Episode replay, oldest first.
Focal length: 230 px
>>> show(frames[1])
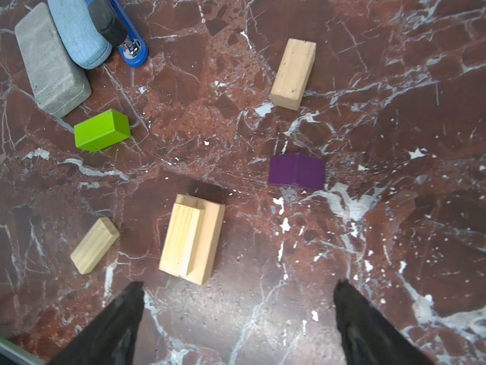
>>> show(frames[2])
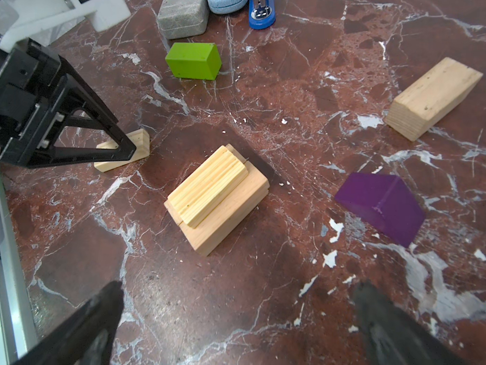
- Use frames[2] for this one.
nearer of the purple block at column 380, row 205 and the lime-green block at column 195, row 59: The purple block.
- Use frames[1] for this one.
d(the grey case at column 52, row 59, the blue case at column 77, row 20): 2.5 inches.
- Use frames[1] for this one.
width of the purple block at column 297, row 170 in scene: 1.2 inches.
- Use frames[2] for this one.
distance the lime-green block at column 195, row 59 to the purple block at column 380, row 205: 9.3 inches.
